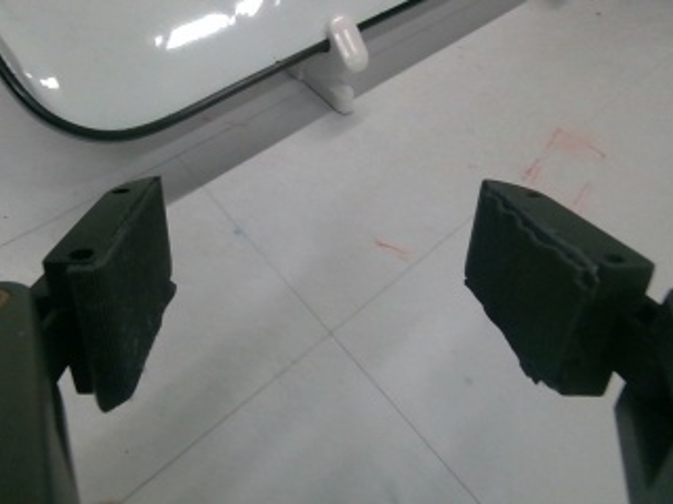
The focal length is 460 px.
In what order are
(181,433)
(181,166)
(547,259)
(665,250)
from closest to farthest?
1. (547,259)
2. (181,433)
3. (181,166)
4. (665,250)

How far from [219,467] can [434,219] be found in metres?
0.12

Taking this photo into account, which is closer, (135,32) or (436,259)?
(135,32)

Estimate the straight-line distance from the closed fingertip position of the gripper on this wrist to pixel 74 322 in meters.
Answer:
0.05

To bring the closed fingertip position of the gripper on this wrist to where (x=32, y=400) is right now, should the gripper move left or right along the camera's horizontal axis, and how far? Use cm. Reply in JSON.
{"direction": "left", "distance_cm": 3.2}

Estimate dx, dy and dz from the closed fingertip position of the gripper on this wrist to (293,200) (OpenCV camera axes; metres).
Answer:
(-0.011, -0.015, 0.069)

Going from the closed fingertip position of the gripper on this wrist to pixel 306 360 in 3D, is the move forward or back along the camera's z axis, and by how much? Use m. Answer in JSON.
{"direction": "forward", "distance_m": 0.039}

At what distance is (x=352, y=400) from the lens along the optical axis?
14.4 centimetres

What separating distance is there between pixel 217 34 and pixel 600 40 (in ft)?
0.74

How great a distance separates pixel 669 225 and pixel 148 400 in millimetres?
219

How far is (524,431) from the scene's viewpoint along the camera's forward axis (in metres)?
0.15

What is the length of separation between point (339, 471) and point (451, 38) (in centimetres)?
21.8

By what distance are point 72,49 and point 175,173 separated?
56 millimetres

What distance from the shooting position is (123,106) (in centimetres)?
13.7

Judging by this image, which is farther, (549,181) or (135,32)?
(549,181)

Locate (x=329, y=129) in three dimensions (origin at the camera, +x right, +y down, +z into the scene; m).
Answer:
(-0.004, -0.053, 0.199)

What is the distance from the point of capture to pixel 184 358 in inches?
5.48

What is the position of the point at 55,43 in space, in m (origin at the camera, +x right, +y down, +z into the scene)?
(-0.082, -0.061, 0.125)

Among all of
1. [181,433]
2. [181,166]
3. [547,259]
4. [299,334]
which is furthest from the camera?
[181,166]

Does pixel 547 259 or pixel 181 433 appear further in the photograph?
pixel 181 433

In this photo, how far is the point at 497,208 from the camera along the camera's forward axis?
0.10m

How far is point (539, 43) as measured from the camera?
258 mm

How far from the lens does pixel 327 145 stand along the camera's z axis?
19.4cm

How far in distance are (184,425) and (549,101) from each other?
221mm

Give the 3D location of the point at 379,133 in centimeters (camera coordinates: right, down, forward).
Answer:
(1.8, -5.2, 20.3)

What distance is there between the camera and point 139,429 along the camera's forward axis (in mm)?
126

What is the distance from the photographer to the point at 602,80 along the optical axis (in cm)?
25.1
